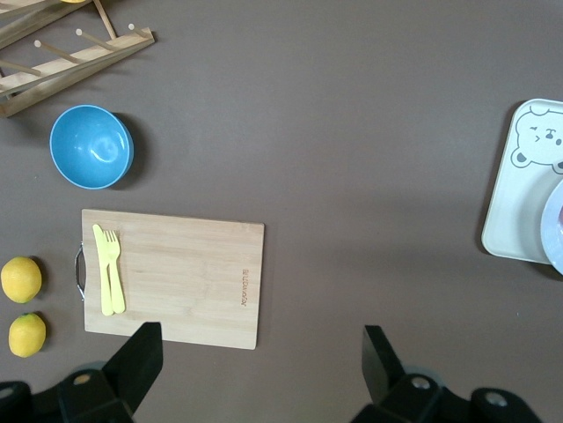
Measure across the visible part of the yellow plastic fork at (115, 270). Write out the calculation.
Actual size: about 15.5 cm
Edge pixels: (111, 230), (120, 312)
Size in the image = sqrt((120 - 111)^2 + (312 - 230)^2) = 82 px
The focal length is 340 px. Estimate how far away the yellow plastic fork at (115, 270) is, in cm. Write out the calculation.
Distance = focal length * actual size / size in the image = 340 * 15.5 / 82 = 64.3 cm
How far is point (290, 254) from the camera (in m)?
0.615
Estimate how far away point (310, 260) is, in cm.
61.6
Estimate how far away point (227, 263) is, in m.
0.611
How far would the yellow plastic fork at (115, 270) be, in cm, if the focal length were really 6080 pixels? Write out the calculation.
Distance = focal length * actual size / size in the image = 6080 * 15.5 / 82 = 1149.3 cm
